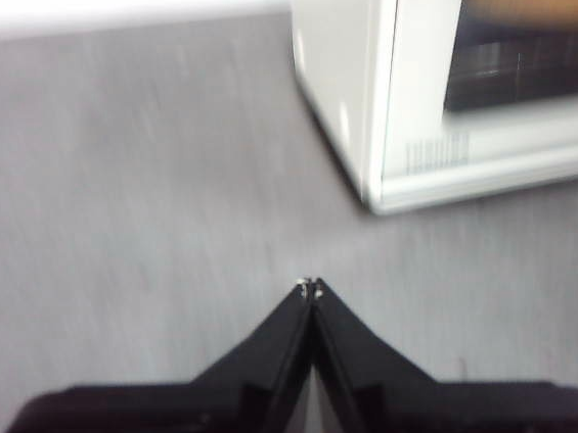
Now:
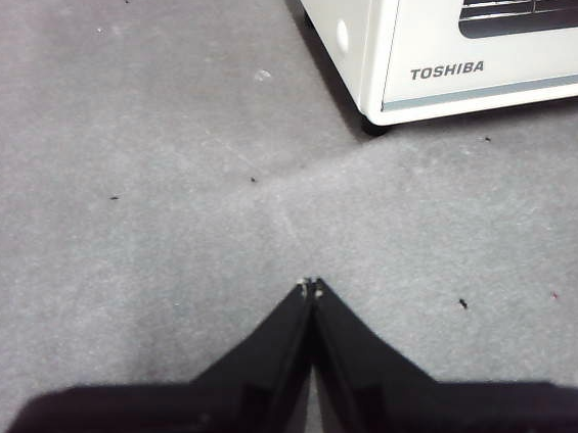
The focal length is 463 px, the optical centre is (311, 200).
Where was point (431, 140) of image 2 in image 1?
[427, 219]
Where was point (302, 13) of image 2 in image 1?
[310, 111]
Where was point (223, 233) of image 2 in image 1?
[241, 296]
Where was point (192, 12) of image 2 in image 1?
[216, 111]
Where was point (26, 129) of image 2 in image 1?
[66, 205]
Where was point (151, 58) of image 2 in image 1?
[179, 148]
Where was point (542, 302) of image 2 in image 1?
[535, 362]
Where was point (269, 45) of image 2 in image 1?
[283, 138]
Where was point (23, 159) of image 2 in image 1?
[63, 231]
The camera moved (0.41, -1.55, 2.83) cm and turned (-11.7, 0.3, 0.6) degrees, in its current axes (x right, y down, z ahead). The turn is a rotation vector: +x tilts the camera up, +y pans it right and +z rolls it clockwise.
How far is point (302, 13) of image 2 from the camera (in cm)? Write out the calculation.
Match in image 1: (310, 111)
Lens distortion: small
Corrected for the turn = (310, 111) rotated by (11.7, -0.3, -0.6) degrees = (306, 7)
Parallax in y = 7 - 13 = -6 px, too small to triangulate
Depth ≈ 39.3 cm
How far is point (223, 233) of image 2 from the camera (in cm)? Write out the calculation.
Match in image 1: (241, 296)
Lens distortion: small
Corrected for the turn = (241, 296) rotated by (11.7, -0.3, -0.6) degrees = (241, 201)
Parallax in y = 201 - 233 = -32 px
Pixels from centre = 201 - 200 = 1 px
Depth = (focal length * move down - pixels from centre * move ahead) / parallax = (463 * (-1.55) - 1 * 2.83) / (-32) = (-717.65 - 2.83) / (-32) = -720.48 / (-32) = 22.5 cm
